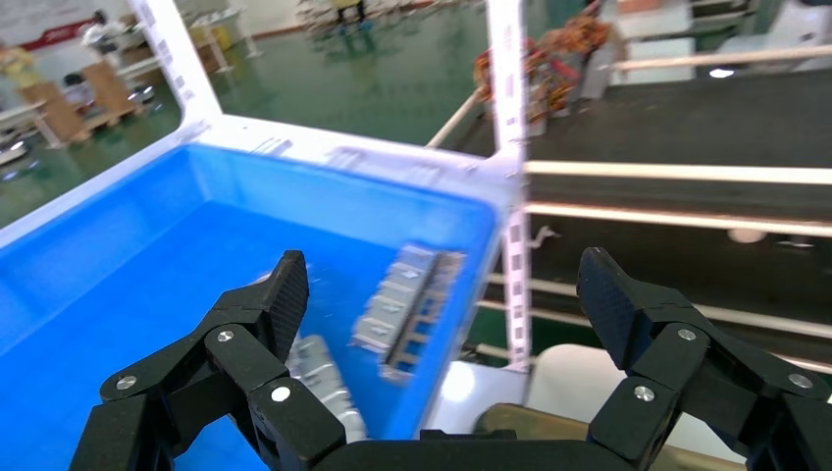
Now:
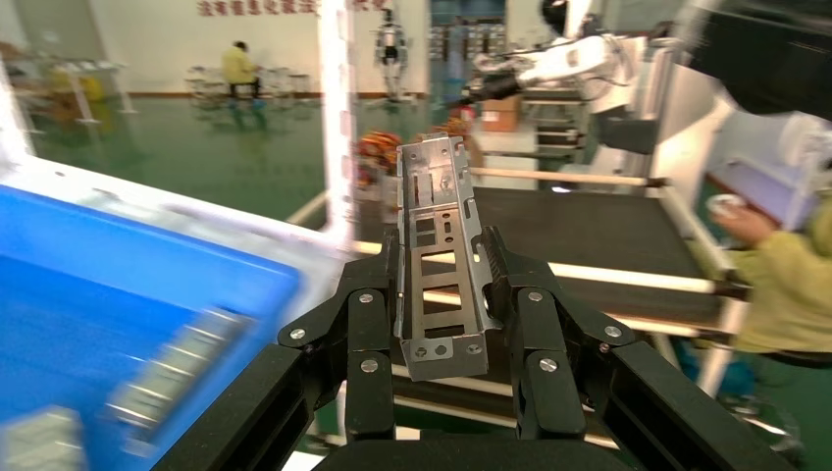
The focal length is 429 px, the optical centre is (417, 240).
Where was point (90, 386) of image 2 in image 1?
[328, 317]
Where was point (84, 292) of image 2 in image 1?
[297, 235]
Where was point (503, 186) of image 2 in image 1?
[653, 80]
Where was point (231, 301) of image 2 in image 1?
[422, 236]
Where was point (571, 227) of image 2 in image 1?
[747, 120]
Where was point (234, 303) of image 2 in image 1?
[425, 238]
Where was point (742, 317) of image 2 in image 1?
out of view
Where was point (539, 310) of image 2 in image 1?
on the gripper
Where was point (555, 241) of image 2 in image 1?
[727, 140]
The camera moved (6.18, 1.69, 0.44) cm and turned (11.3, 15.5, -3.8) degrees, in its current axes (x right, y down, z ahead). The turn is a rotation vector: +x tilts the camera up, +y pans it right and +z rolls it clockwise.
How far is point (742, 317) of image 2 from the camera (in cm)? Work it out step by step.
Match in image 1: out of view, so can't triangulate
Estimated depth ≈ 97.2 cm
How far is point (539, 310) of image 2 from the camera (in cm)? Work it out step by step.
Match in image 1: it moves with the camera, so can't triangulate
Estimated depth ≈ 11.2 cm
